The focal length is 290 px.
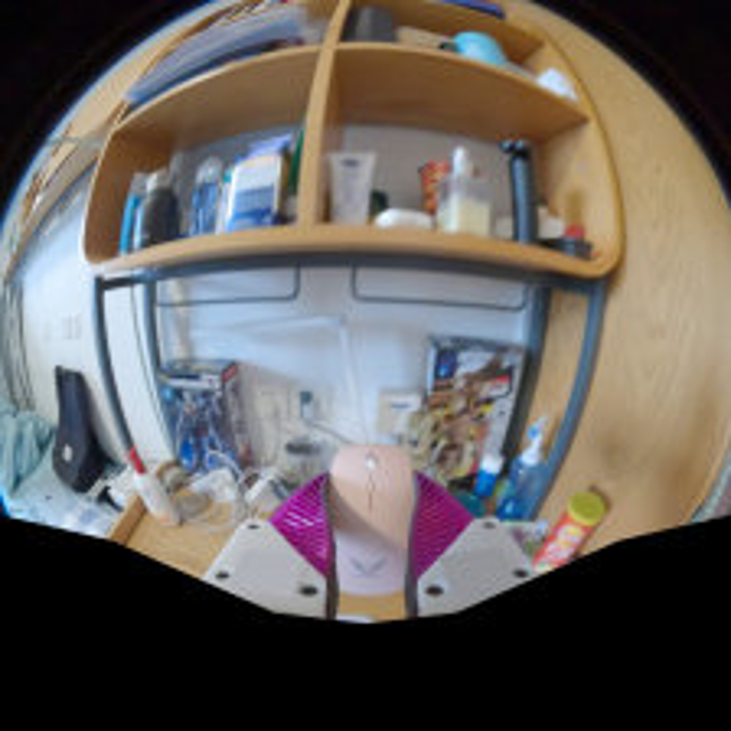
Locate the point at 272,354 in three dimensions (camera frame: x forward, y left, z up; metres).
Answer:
(0.606, 0.206, 0.023)

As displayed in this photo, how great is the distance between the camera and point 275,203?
0.901ft

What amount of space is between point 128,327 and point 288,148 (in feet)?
2.175

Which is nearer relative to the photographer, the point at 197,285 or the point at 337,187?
the point at 337,187

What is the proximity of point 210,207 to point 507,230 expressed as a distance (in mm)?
421

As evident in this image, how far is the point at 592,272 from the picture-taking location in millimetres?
270

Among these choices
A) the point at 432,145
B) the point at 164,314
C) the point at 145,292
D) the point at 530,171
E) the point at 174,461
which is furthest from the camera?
the point at 174,461

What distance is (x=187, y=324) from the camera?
0.585m

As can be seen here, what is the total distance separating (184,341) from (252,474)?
37.9 cm

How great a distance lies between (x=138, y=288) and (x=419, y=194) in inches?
27.94

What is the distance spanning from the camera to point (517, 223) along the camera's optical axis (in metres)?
0.286

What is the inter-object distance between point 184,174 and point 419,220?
0.594 m

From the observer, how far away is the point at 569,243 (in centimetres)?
27.2

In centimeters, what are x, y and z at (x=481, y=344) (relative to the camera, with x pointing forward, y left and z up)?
(55.7, -23.8, 4.2)

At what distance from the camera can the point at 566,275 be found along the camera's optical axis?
0.398m

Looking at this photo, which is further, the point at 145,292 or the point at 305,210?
the point at 145,292

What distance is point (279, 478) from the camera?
53.4 cm

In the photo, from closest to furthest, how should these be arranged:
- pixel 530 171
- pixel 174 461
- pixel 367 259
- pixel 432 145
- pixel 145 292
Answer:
pixel 530 171 → pixel 367 259 → pixel 432 145 → pixel 145 292 → pixel 174 461

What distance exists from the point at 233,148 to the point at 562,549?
0.997m

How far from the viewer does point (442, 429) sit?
22.78 inches

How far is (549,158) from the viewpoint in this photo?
0.345m

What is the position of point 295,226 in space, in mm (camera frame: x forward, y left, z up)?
(261, 72, 140)

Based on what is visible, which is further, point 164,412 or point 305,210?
point 164,412
